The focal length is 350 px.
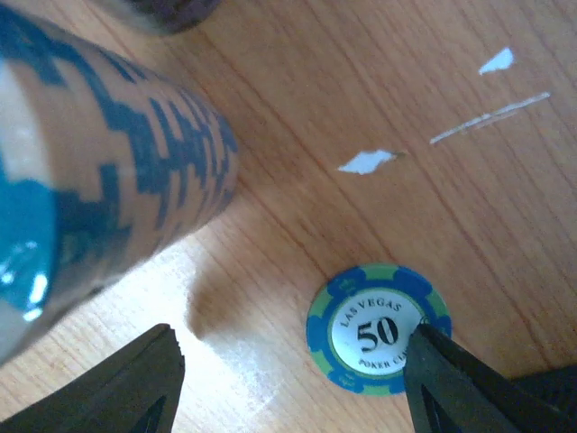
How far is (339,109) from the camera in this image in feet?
0.294

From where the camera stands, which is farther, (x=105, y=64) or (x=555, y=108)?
(x=555, y=108)

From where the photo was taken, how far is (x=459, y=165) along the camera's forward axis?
0.296 ft

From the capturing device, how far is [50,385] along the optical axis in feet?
0.372

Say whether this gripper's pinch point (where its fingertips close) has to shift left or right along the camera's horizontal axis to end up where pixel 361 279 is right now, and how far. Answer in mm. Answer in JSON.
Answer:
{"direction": "right", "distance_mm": 19}

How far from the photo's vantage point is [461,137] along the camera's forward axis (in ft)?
0.292

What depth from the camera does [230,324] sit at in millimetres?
104

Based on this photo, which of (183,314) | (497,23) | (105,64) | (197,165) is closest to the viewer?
(105,64)

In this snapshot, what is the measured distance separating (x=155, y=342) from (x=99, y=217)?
0.169ft

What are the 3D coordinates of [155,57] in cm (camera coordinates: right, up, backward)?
(-3.5, 4.1, -9.0)

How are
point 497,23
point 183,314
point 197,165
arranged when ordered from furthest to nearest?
point 183,314
point 497,23
point 197,165

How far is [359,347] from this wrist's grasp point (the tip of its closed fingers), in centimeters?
2.0

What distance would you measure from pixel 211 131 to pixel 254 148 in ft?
0.069

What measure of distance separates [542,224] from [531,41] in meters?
0.045

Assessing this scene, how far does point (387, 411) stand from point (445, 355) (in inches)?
1.87

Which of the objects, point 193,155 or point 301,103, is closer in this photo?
point 193,155

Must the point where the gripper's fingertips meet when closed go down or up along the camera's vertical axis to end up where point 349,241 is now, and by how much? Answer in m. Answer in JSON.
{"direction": "up", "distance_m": 0.027}

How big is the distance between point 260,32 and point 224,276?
66 mm

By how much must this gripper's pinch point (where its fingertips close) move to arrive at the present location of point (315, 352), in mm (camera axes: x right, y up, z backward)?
(6, -5, -6)

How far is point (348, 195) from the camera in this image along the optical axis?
0.094m

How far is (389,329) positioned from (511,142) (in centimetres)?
5.8

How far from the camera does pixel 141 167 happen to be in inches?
1.68

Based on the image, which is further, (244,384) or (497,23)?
(244,384)

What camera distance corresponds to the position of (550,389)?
95 mm

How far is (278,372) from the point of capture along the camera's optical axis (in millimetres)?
106

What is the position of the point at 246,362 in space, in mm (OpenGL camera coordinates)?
(-13, -44, -106)

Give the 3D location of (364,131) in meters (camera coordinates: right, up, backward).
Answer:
(0.019, 0.022, -0.090)
